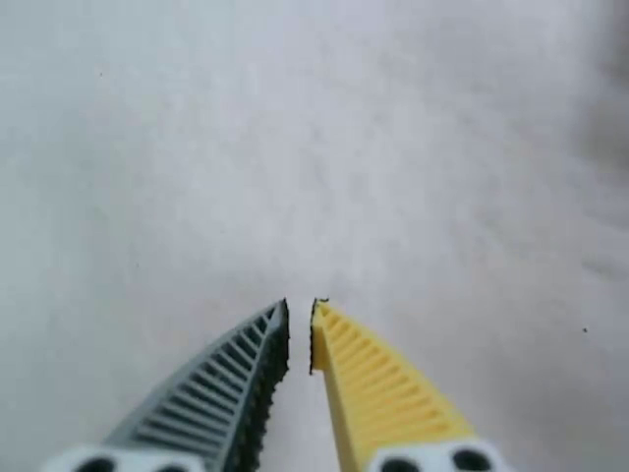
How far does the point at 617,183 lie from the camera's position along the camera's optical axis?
7.11 inches

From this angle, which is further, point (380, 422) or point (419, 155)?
point (419, 155)

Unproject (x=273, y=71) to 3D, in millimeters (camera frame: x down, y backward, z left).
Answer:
(-80, -211, 19)

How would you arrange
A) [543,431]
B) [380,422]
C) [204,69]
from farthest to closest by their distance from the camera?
1. [204,69]
2. [543,431]
3. [380,422]

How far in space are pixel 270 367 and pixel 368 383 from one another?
2.5 cm

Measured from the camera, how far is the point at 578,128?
0.19 meters

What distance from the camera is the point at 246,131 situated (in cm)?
20.2

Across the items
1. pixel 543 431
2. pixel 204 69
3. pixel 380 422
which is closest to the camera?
pixel 380 422

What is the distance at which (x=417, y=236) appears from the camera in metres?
0.18

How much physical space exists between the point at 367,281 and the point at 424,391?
0.08 meters

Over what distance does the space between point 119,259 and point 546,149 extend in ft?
0.61

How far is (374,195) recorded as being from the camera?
0.614ft

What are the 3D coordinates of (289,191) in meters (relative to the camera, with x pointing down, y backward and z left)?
(-0.021, -0.191, 0.010)

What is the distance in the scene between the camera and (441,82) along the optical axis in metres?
0.20

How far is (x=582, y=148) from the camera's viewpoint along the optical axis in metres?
0.19

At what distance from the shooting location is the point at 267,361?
106mm

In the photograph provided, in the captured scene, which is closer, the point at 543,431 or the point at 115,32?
the point at 543,431

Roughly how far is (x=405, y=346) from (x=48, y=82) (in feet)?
0.69

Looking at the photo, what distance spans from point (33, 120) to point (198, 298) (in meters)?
0.12

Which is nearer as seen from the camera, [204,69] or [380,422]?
[380,422]

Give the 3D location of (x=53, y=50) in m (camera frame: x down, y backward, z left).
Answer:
(-0.097, -0.227, 0.133)

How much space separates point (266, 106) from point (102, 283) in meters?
0.10

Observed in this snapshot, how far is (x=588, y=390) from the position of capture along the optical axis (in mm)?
157
